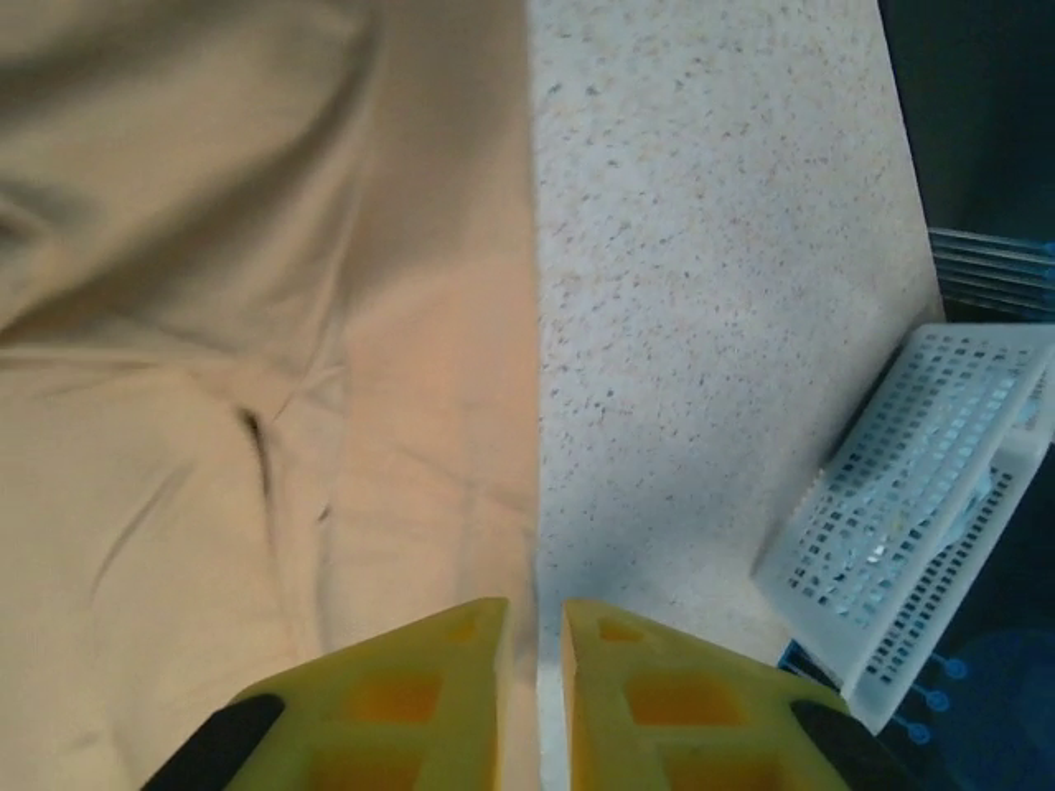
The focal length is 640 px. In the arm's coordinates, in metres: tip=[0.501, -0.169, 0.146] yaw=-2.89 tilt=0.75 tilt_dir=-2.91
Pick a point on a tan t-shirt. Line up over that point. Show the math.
Tan t-shirt: at (248, 330)
Going straight down, the gripper lands at: (220, 354)
Error right in the picture ~ 0.009 m
Error up in the picture ~ 0.005 m
Picture right, in the arm's axes = (cos(yaw), sin(yaw)) = (cos(-2.89), sin(-2.89)) = (-0.969, -0.249)
Picture up, in the arm's axes = (-sin(yaw), cos(yaw)) = (0.249, -0.969)
Move = error right * picture right + error up * picture up = 0.009 * (-0.969, -0.249) + 0.005 * (0.249, -0.969) = (-0.007, -0.007) m
New position = tip + move = (0.501, -0.169) + (-0.007, -0.007) = (0.494, -0.176) m
Length of the move = sqrt((-0.007)**2 + (-0.007)**2) = 0.010 m
Lined up to begin with (within 0.02 m)? 0.010 < 0.02, so yes
